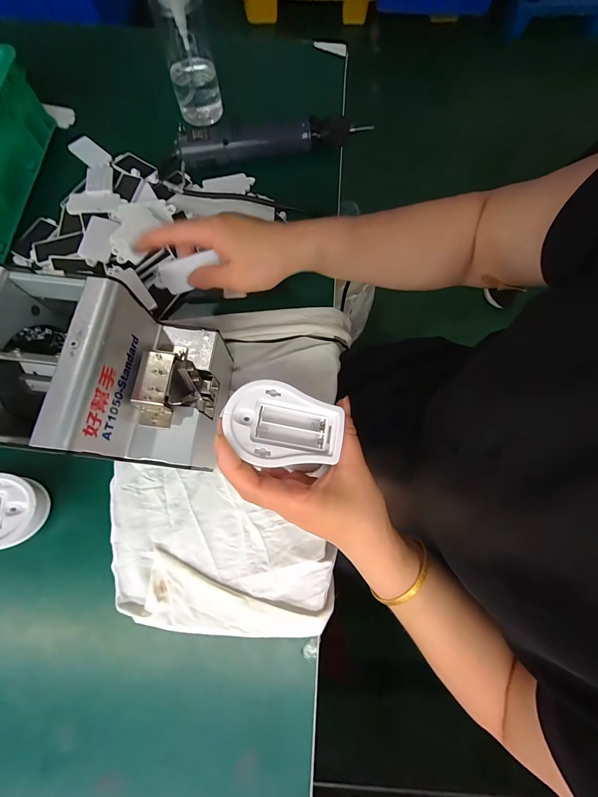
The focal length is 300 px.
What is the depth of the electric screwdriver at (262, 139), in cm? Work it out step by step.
Edges: (175, 150), (373, 126)
Physical size across the view ~ 27.1 cm
Size in the image = sqrt((373 - 175)**2 + (150 - 126)**2) = 199 px
Distance from the camera = focal length * physical size / size in the image = 300 * 27.1 / 199 = 40.9 cm
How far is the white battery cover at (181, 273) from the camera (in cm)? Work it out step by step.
Edges: (154, 281), (218, 263)
Physical size across the view ~ 6.7 cm
Size in the image = sqrt((218 - 154)**2 + (281 - 263)**2) = 66 px
Distance from the camera = focal length * physical size / size in the image = 300 * 6.7 / 66 = 30.5 cm
